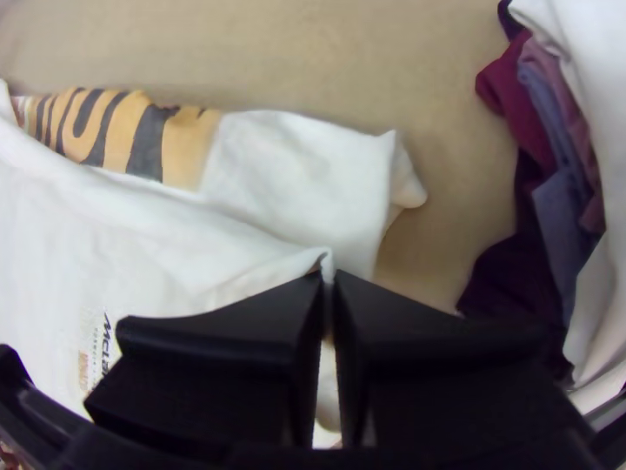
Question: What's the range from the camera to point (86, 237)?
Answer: Its depth is about 0.170 m.

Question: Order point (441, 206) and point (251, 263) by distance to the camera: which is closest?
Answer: It looks like point (251, 263) is nearer.

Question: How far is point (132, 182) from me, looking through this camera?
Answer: Roughly 0.148 m from the viewpoint.

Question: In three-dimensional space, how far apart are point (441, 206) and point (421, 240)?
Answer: I'd say 0.023 m.

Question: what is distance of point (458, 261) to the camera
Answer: That's 0.161 m.

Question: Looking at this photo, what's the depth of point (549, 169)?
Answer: It's about 0.129 m away.

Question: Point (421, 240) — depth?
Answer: Approximately 0.163 m.

